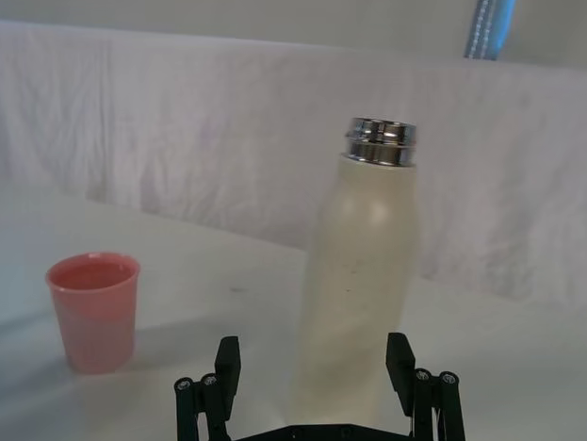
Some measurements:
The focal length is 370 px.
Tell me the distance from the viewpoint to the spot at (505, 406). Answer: Around 12.3 inches
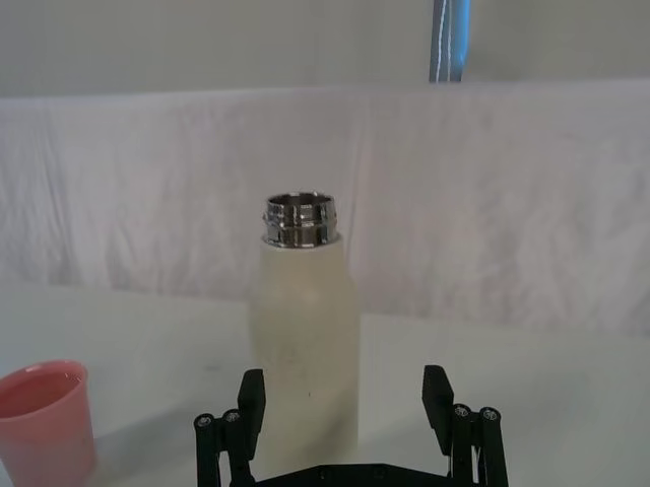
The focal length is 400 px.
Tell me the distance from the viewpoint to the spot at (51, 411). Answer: Around 10.7 inches
